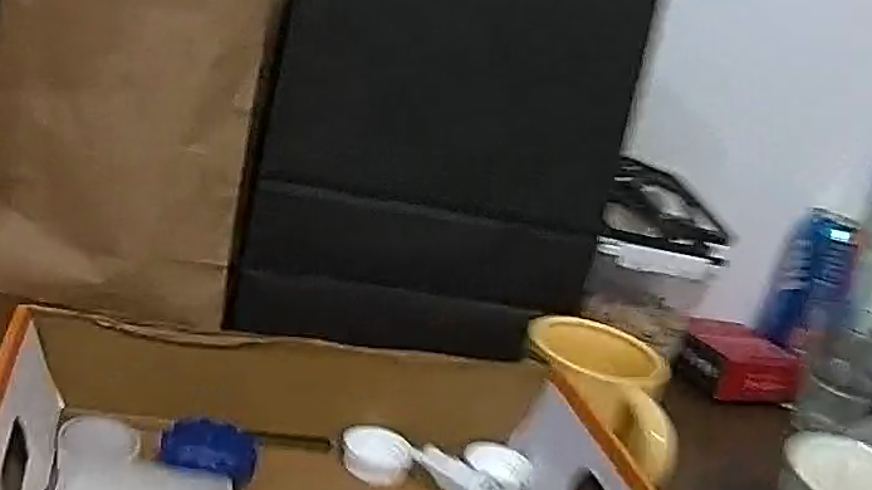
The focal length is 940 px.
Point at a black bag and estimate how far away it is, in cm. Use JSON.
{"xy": [455, 143], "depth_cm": 64.3}
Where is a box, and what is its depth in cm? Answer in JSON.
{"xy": [304, 370], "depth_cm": 54.8}
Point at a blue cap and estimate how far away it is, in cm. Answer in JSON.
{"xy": [210, 445], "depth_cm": 50.0}
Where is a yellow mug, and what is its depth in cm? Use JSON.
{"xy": [612, 382], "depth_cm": 58.3}
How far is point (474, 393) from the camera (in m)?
0.58
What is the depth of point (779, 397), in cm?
79.6
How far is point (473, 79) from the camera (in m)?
0.63
